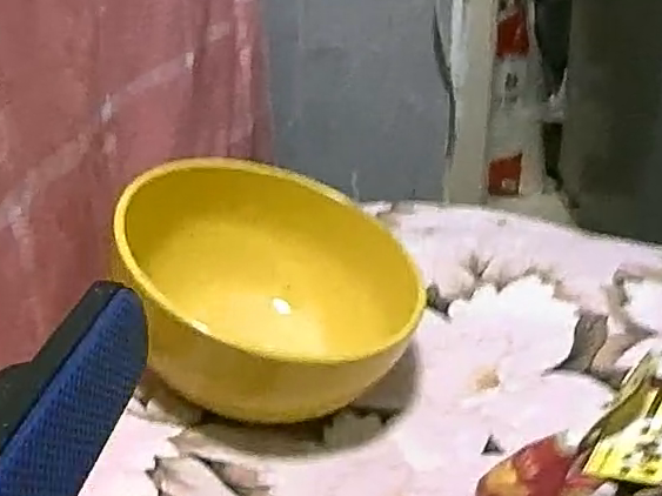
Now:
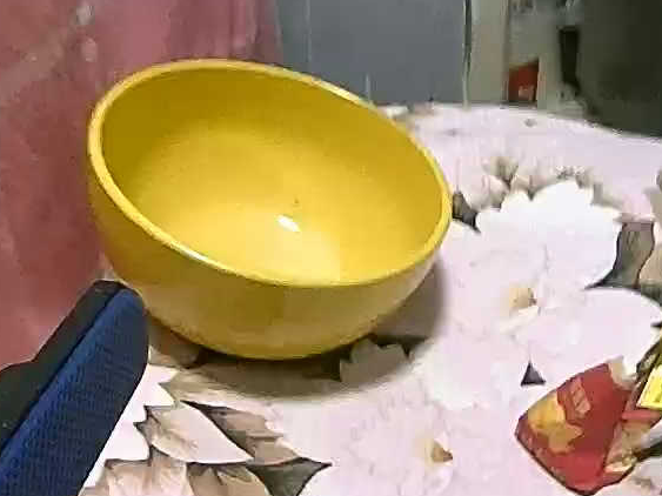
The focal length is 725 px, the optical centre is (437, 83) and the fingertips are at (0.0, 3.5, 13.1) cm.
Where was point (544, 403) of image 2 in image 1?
[500, 468]
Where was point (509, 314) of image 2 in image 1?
[474, 392]
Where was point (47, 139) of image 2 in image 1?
[74, 221]
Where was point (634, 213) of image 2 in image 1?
[590, 307]
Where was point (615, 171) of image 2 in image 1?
[576, 268]
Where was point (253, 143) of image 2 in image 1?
[252, 235]
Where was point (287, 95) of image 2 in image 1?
[282, 194]
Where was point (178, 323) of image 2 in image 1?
[183, 388]
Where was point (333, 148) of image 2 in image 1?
[321, 242]
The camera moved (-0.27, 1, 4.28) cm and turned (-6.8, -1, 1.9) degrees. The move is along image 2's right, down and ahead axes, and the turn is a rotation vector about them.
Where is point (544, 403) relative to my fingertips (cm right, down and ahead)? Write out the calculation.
Same point in image 1: (500, 468)
Lens distortion: too large to triangulate
Depth by eye ≈ 22.5 cm
Right of the camera ≈ 3.6 cm
Down from the camera ≈ 10.8 cm
From the fingertips = (right, down, depth) - fingertips = (3.6, 10.8, 22.5) - (0.0, 3.5, 13.1) = (3.6, 7.3, 9.4) cm
If I closed now, would that point be between the fingertips? no
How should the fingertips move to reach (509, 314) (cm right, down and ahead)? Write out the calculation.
Same point in image 1: (474, 392)
Lens distortion: too large to triangulate
Depth by eye ≈ 28.7 cm
Right of the camera ≈ 3.0 cm
Down from the camera ≈ 9.5 cm
From the fingertips = (right, down, depth) - fingertips = (3.0, 9.5, 28.7) - (0.0, 3.5, 13.1) = (3.0, 6.0, 15.6) cm
If I closed now, would that point be between the fingertips? no
